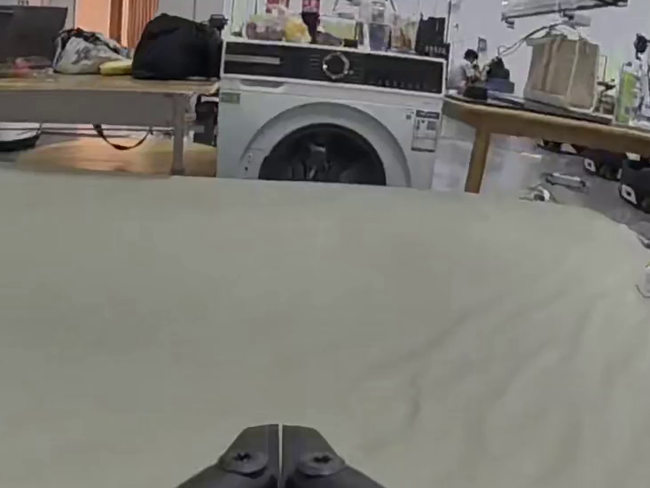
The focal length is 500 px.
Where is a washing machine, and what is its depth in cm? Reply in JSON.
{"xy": [304, 113], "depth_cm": 127.7}
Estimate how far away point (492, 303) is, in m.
0.52
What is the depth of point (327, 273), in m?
0.57
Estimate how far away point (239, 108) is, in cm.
128.1
